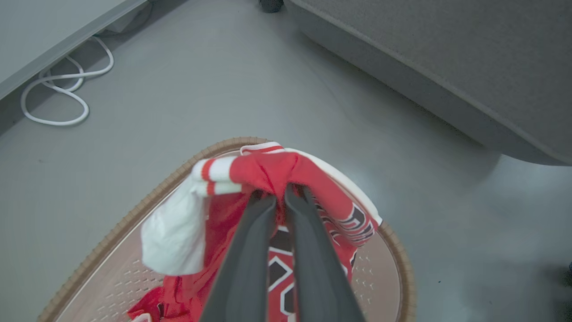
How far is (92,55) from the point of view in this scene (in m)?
0.439

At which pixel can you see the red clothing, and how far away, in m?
[263,167], 0.087 m

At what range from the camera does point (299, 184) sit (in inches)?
3.55

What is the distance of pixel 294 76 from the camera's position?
0.449 metres

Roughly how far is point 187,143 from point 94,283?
0.241 meters

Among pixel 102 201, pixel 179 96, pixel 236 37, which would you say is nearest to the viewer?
pixel 102 201

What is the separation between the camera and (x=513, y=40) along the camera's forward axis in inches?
8.42

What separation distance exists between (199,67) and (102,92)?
0.624ft

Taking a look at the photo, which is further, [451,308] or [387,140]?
[387,140]

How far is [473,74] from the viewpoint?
0.264 m

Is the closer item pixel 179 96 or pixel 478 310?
pixel 478 310

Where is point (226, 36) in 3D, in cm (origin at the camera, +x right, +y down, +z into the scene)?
(-13.2, -26.3, 48.3)

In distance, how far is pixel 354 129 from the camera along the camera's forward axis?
408 millimetres

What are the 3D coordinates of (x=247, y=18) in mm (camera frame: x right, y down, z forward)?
(-91, -318, 508)

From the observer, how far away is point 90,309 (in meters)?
0.185

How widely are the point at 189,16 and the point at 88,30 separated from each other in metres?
0.205

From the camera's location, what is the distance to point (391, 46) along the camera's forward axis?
31.0cm

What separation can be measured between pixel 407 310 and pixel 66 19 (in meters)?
0.610

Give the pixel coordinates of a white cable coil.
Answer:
(54, 98)
